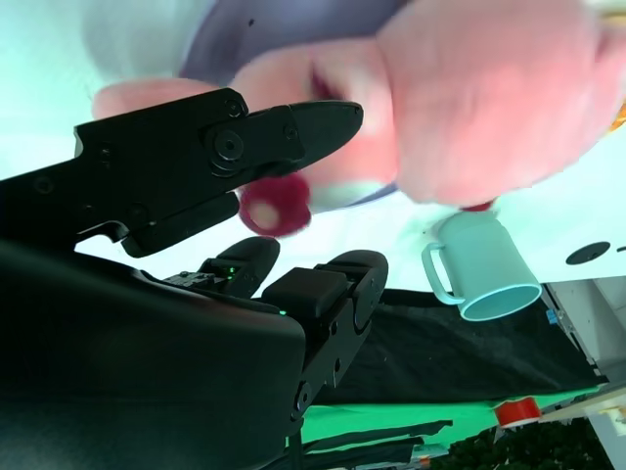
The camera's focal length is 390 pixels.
How far do you reckon pixel (x=579, y=202) is from pixel (x=602, y=244) in millimetres? Leave out the unit.
Answer:
148
Which object has the greater depth, pixel (x=229, y=356) or pixel (x=602, y=244)?
Answer:
pixel (x=602, y=244)
Give an estimate of the distance between pixel (x=229, y=356) and pixel (x=157, y=47). Answer in millimetres. Leave out the unit.
Answer:
218
At what distance from the camera does pixel (x=56, y=97) appear in millimetres? Leave out the unit.
Answer:
238
Depth check: which is nearer the camera, pixel (x=579, y=202) or pixel (x=157, y=47)?
Answer:
pixel (x=157, y=47)
distance from pixel (x=56, y=97) to pixel (x=168, y=67) in millimetres? Leave out the unit.
Answer:
74
What's the depth to pixel (x=365, y=239) in millimetres? Leave out the unit.
Answer:
425
